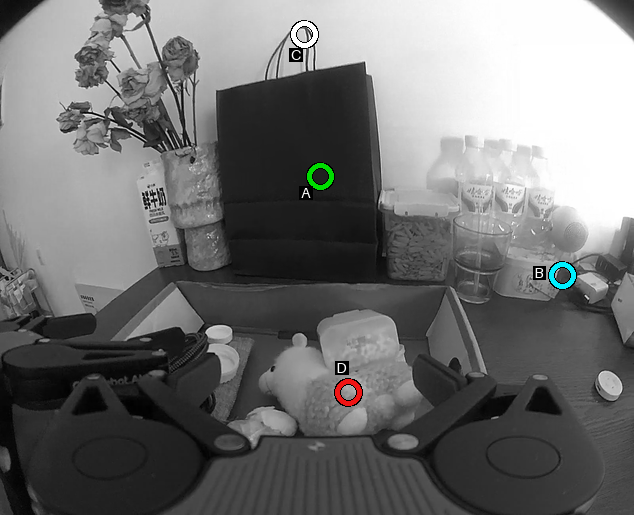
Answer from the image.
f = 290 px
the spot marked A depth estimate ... 0.40 m
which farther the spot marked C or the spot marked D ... the spot marked C
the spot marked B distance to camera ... 0.38 m
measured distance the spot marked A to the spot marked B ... 0.45 m
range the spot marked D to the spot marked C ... 0.55 m
